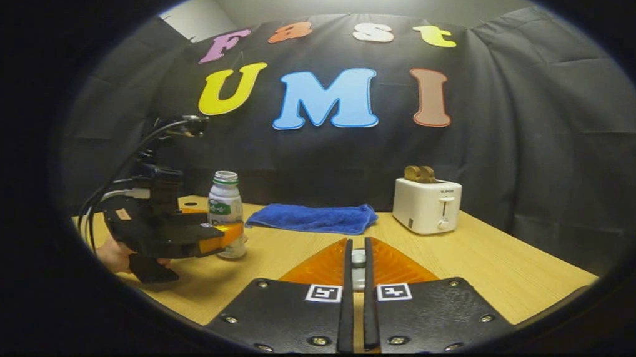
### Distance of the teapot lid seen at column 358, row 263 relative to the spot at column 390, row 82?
655 mm

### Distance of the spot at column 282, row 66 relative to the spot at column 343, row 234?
698 mm

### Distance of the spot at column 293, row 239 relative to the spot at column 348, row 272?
362 mm

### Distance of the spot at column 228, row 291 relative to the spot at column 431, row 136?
714 mm

